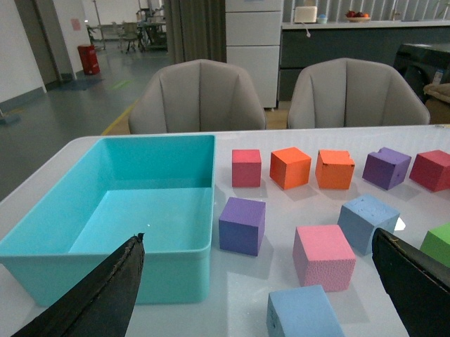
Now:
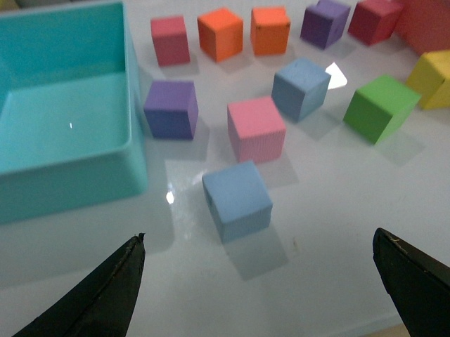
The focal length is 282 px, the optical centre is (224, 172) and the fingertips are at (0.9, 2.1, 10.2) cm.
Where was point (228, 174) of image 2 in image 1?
[297, 295]
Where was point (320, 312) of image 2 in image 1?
out of view
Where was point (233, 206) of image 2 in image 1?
[302, 331]
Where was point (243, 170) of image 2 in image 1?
[312, 293]
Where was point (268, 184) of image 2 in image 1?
[337, 316]
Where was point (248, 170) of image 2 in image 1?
[318, 295]
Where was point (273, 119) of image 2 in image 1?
[342, 247]
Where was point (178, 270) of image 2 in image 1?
out of view
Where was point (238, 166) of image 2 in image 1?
[306, 289]
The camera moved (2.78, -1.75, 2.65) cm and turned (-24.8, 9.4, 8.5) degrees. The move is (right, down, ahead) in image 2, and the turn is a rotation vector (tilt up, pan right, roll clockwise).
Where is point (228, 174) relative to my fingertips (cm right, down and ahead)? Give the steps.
In image 1: (297, 295)
Lens distortion: small
Without the rotation = (297, 295) rotated by (24.8, -9.4, -8.5) degrees = (252, 157)
Shift in x = 252 - 228 = 24 px
Pixels from centre = 252 - 224 = 28 px
Depth = (focal length * move right - pixels from centre * move ahead) / shift = (282 * 2.78 - 28 * 2.65) / 24 = (783.96 - 74.2) / 24 = 709.76 / 24 = 29.6 cm
Right of the camera = (x - centre x) * depth / focal length = (228 - 224) * 29.6 / 282 = 0.4 cm
Down from the camera = (y - centre y) * depth / focal length = (174 - 172) * 29.6 / 282 = 0.2 cm
Offset = (right, down, depth) - fingertips = (0.4, 0.2, 29.6) - (0.9, 2.1, 10.2) = (-0.5, -1.9, 19.4) cm
Between the fingers? no
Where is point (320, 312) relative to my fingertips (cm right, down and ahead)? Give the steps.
In image 1: out of view, so can't triangulate
Depth by eye: about 28.0 cm
Right of the camera: about 9.7 cm
Down from the camera: about 14.1 cm
Offset = (right, down, depth) - fingertips = (9.7, 14.1, 28.0) - (0.9, 2.1, 10.2) = (8.8, 12.0, 17.8) cm
Between the fingers? no
